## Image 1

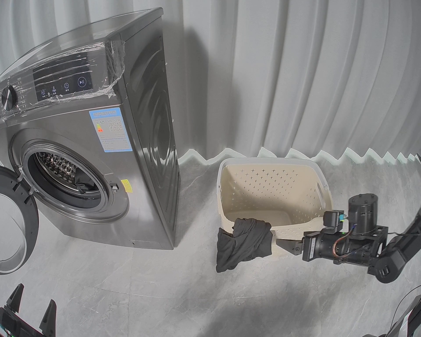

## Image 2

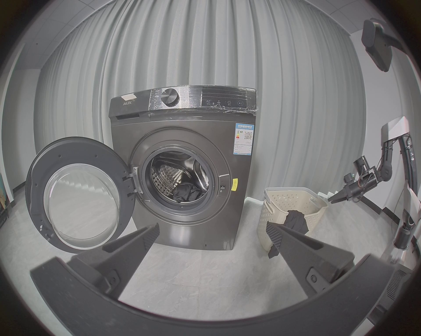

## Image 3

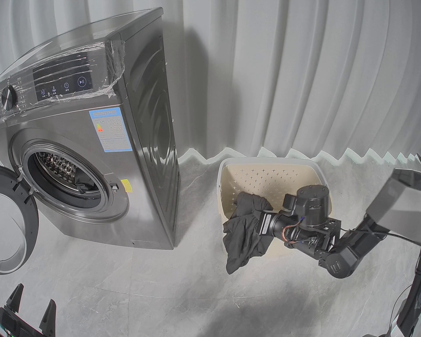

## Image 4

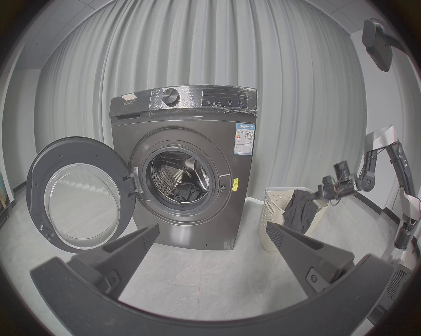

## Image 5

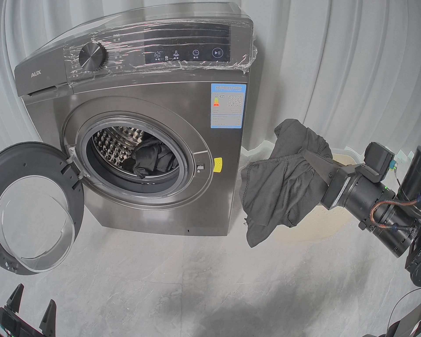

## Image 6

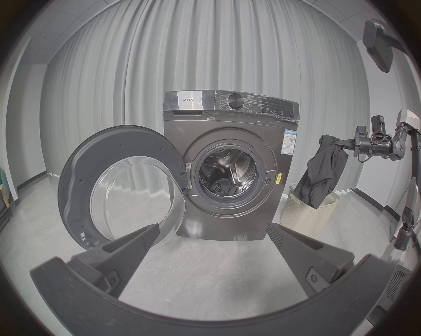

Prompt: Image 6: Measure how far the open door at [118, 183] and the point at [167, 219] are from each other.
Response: Approx. 0.240 metres.

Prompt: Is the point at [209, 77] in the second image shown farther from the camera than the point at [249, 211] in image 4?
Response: Nope.

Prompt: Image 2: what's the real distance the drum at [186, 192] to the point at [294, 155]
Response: Approx. 1.045 metres.

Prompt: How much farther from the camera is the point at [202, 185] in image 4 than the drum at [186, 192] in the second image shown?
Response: 0.178 metres.

